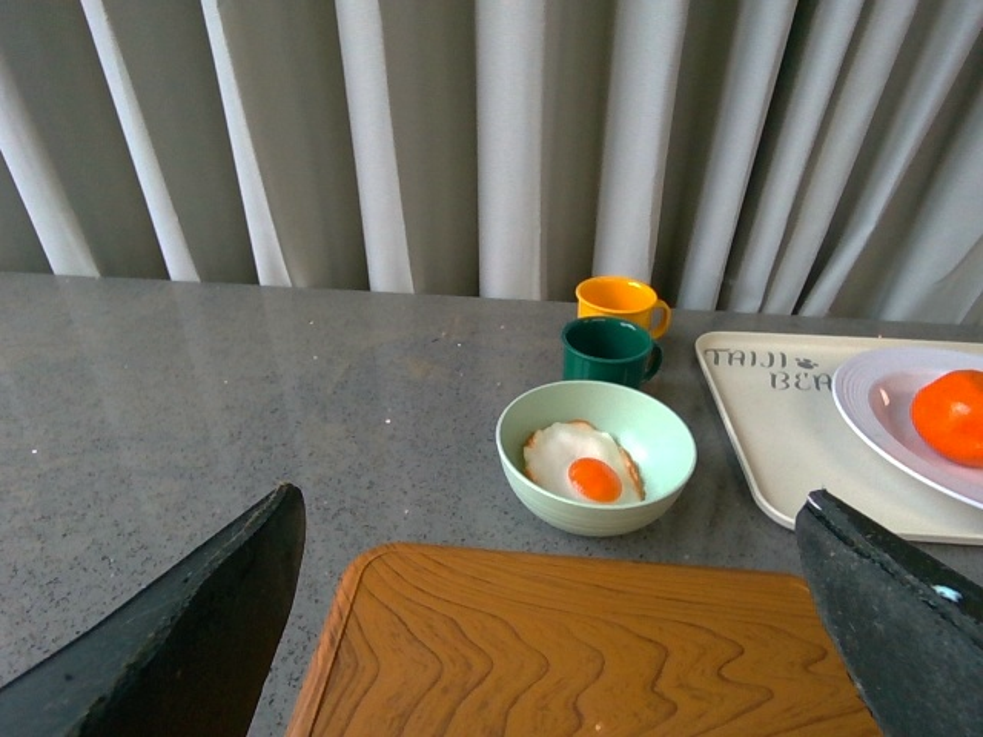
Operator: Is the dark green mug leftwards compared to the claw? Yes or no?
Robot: No
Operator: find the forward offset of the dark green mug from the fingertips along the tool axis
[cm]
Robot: 39.2 cm
